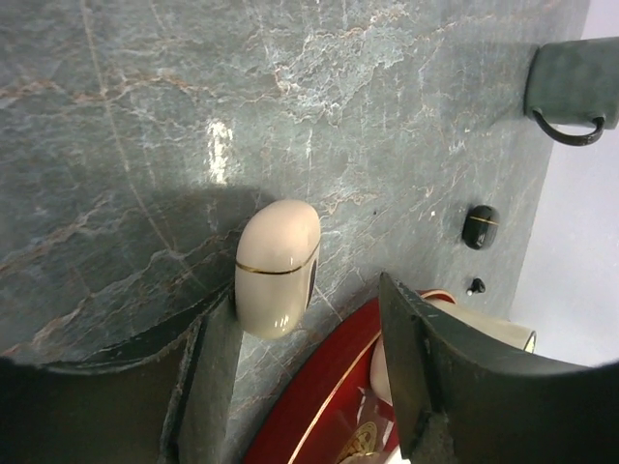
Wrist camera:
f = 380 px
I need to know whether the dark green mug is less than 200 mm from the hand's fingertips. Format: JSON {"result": false}
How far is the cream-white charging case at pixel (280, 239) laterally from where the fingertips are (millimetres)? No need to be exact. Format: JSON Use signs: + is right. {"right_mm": -9}
